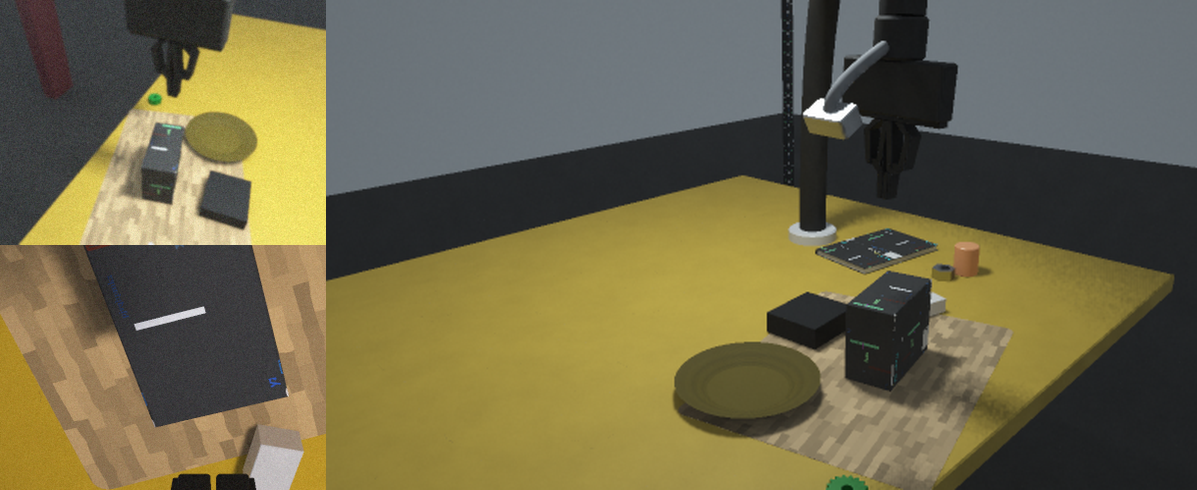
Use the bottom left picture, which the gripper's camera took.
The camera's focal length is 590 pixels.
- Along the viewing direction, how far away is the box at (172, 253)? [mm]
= 214
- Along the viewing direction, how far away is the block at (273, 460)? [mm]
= 363
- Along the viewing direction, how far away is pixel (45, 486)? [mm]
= 410
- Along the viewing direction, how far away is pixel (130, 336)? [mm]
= 234
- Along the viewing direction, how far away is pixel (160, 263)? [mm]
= 217
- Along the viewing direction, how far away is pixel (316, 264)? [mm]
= 316
